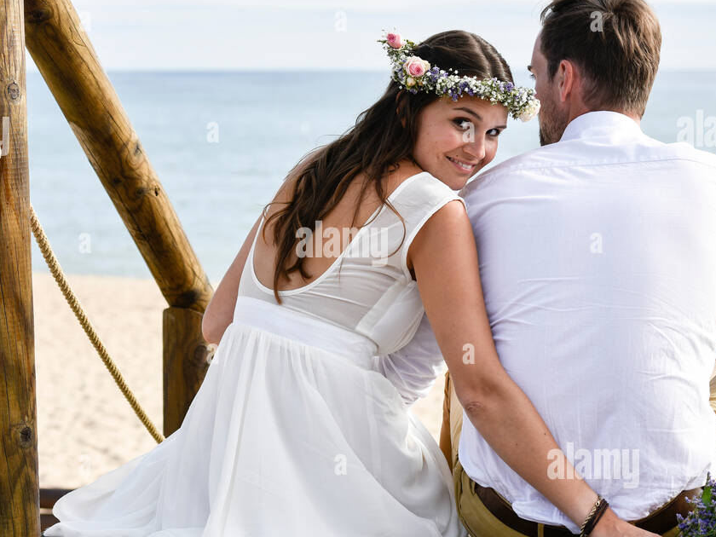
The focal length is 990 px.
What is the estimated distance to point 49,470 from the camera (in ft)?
28.4

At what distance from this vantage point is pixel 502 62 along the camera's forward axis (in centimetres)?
242

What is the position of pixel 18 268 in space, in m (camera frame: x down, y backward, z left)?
(0.00, -2.11, 0.73)

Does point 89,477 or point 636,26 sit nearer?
point 636,26

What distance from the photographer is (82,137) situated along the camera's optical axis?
2.84m

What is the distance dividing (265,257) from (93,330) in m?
1.01

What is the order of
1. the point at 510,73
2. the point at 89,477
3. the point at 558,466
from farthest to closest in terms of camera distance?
the point at 89,477, the point at 510,73, the point at 558,466

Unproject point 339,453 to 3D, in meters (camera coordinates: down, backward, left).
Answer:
(0.42, -2.25, 0.04)

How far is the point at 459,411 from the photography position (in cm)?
269

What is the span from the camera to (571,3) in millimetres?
2248

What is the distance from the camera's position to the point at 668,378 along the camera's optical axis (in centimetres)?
205

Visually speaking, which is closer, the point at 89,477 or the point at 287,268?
the point at 287,268

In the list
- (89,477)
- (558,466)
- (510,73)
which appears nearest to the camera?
(558,466)

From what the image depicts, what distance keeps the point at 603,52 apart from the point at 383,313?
762 millimetres

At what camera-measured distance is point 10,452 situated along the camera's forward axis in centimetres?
214

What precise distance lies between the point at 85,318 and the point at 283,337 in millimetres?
1024

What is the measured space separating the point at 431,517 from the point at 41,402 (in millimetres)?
9010

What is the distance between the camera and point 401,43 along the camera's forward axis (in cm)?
247

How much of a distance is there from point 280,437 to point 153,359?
34.8ft

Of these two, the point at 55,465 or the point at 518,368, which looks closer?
the point at 518,368

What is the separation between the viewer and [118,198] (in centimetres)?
301

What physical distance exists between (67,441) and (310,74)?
57.5 metres

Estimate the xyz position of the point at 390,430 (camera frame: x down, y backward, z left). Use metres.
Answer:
(0.38, -2.33, -0.08)
